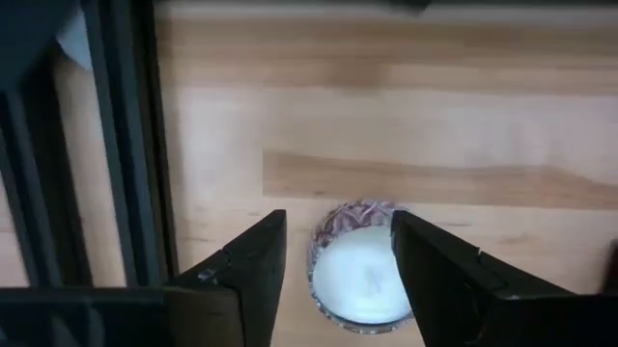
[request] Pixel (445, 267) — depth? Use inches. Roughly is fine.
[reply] 3 in.
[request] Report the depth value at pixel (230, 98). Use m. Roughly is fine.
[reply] 0.15 m.
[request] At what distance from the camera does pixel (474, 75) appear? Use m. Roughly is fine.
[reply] 0.14 m.
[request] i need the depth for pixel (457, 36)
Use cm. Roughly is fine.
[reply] 14 cm.
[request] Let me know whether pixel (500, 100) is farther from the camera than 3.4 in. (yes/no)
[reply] Yes.
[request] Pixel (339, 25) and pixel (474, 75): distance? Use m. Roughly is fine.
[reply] 0.07 m.
